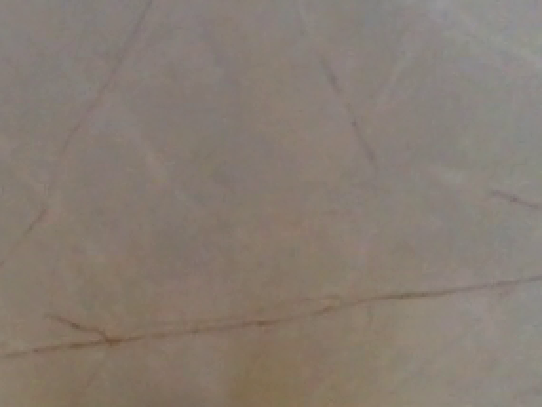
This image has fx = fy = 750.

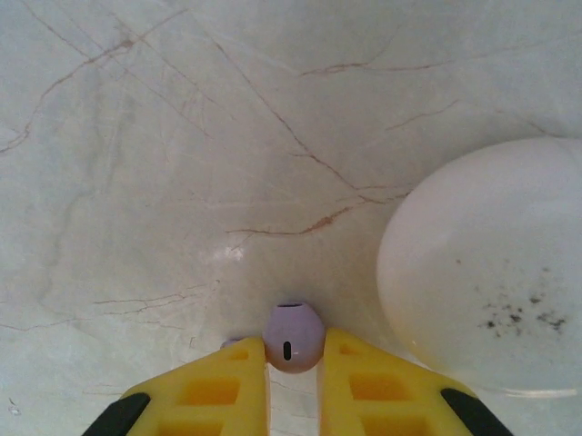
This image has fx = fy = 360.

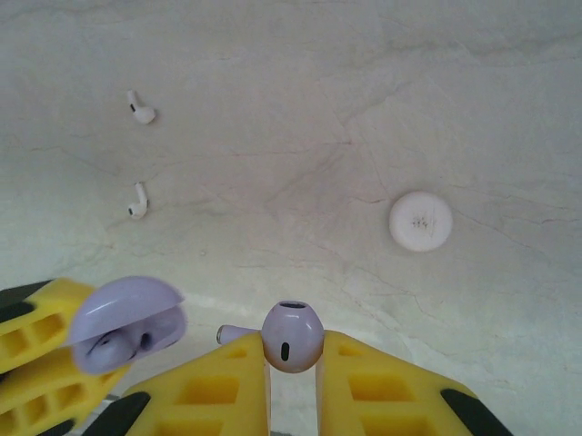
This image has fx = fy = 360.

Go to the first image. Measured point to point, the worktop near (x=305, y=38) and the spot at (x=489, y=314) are 36 millimeters apart.
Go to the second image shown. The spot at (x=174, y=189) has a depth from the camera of 83 millimeters.
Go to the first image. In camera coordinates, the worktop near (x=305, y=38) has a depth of 66 millimeters.
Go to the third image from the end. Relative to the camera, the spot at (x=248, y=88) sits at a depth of 68 millimeters.
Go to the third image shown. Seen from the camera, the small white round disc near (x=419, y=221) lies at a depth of 280 millimeters.
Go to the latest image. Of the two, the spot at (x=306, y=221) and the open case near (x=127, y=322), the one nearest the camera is the open case near (x=127, y=322).
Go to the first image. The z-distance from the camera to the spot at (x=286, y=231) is 76 millimeters.
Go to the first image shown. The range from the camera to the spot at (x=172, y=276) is 78 millimeters.
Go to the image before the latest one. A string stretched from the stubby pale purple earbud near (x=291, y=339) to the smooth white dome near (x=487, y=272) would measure 46 millimeters.
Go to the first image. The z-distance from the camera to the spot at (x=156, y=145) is 70 millimeters.
